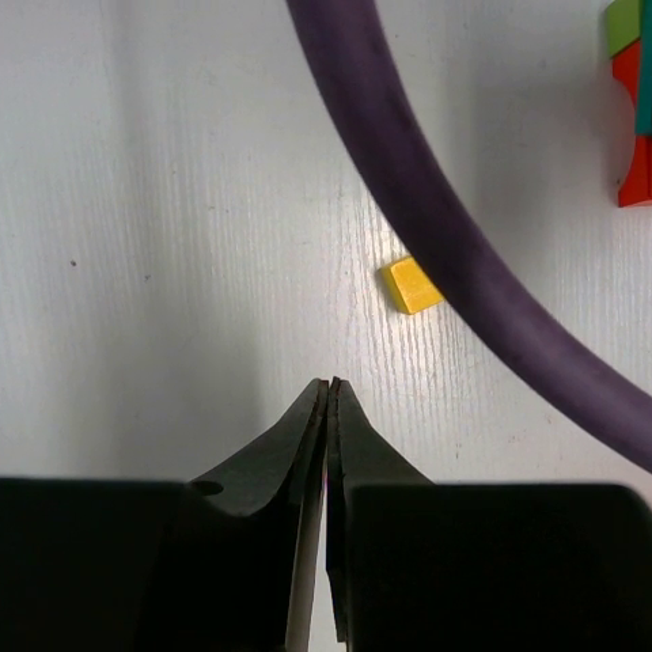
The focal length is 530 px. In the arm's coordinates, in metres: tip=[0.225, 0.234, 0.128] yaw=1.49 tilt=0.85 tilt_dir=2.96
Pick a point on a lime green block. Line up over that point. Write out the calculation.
Lime green block: pixel (628, 30)
Where the gripper would land: (313, 356)
Offset right in the picture ≈ 0.149 m
Offset up in the picture ≈ 0.159 m
Picture right, in the arm's axes = (cos(yaw), sin(yaw)) = (cos(1.49), sin(1.49)) = (0.081, 0.997)
Picture up, in the arm's axes = (-sin(yaw), cos(yaw)) = (-0.997, 0.081)
Move = offset right × picture right + offset up × picture up = 0.149 × (0.081, 0.997) + 0.159 × (-0.997, 0.081) = (-0.146, 0.161) m
Goal = tip + move = (0.225, 0.234) + (-0.146, 0.161) = (0.079, 0.395) m
Distance to move = √((-0.146)² + 0.161²) = 0.217 m
Already lined up (within 0.02 m)? 0.217 ≥ 0.02, so no
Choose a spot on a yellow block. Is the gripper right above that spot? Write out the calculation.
Yellow block: pixel (413, 292)
Where the gripper would land: (313, 356)
Offset right in the picture ≈ 0.045 m
Offset up in the picture ≈ 0.032 m
Picture right, in the arm's axes = (cos(yaw), sin(yaw)) = (cos(1.49), sin(1.49)) = (0.081, 0.997)
Picture up, in the arm's axes = (-sin(yaw), cos(yaw)) = (-0.997, 0.081)
Move = offset right × picture right + offset up × picture up = 0.045 × (0.081, 0.997) + 0.032 × (-0.997, 0.081) = (-0.028, 0.047) m
Goal = tip + move = (0.225, 0.234) + (-0.028, 0.047) = (0.197, 0.281) m
Distance to move = √((-0.028)² + 0.047²) = 0.055 m
Lined up (within 0.02 m)? 0.055 ≥ 0.02, so no
